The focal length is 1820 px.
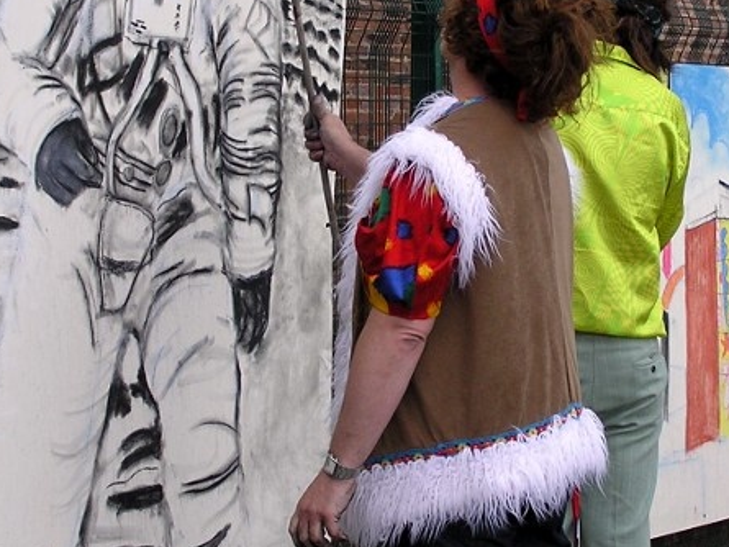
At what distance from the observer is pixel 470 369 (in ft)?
11.4

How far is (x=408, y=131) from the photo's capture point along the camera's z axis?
3402 mm

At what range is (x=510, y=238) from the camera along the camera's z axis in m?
3.43

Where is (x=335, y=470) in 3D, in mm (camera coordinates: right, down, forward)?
(-54, 364, 3389)

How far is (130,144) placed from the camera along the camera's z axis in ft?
12.7

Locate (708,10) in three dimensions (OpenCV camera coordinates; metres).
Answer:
(1.13, -0.86, 5.94)

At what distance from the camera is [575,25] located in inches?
136

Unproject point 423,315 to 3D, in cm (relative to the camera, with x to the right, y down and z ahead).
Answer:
(11, 8, 331)

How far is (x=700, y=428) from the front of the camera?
5.73m

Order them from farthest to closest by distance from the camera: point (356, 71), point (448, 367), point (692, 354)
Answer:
1. point (692, 354)
2. point (356, 71)
3. point (448, 367)

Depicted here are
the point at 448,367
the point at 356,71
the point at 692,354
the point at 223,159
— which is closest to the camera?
the point at 448,367

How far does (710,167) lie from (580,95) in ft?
7.17

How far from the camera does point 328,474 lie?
340cm

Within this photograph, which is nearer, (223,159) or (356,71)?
(223,159)

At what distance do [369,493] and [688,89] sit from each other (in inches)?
101

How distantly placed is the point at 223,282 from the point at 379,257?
84cm

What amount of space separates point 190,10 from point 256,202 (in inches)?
18.5

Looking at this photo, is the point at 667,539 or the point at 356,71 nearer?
the point at 356,71

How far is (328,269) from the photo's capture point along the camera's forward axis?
14.1 feet

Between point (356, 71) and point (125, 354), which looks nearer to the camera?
point (125, 354)

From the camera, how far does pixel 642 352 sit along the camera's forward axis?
4318mm

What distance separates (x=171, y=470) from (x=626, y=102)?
1.36 m

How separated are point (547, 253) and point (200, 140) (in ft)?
2.98
